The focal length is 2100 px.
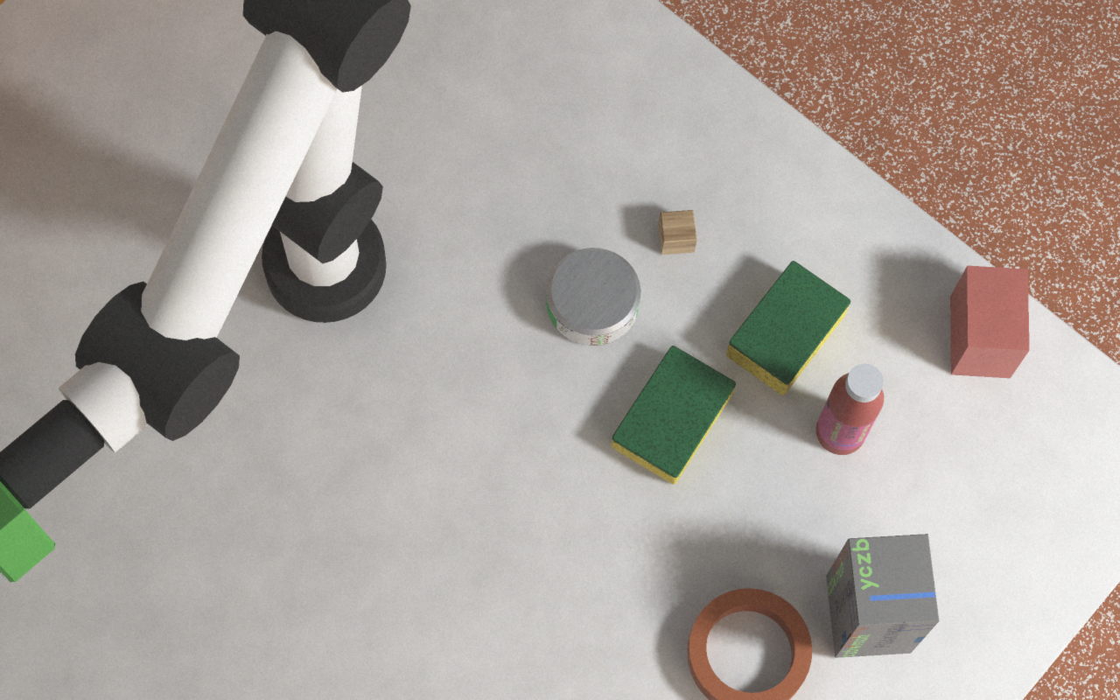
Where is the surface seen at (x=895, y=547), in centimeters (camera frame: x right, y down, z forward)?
(27.4, 16.1, 171.2)

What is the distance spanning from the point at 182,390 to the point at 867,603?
0.575m

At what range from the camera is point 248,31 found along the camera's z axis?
6.581 feet

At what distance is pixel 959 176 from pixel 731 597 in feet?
4.057

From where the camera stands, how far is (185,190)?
1.949 m

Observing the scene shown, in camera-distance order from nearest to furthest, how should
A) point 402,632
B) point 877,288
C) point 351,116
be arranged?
point 351,116
point 402,632
point 877,288

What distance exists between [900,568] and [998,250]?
1.225 metres

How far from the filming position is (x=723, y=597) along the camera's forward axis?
180.4 cm

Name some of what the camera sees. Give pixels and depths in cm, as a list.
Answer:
- bottle (850, 409): 177.3 cm

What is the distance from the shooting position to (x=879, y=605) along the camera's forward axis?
1696 millimetres

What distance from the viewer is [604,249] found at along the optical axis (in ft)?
6.241

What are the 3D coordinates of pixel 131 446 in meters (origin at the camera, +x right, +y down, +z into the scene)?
(-0.381, 0.086, 1.864)

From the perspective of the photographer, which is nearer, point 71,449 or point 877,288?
point 71,449

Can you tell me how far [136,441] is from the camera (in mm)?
1866

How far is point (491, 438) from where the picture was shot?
6.146 feet

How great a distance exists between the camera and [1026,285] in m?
1.852

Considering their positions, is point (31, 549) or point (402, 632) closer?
point (31, 549)

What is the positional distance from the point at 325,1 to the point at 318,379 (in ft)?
1.540
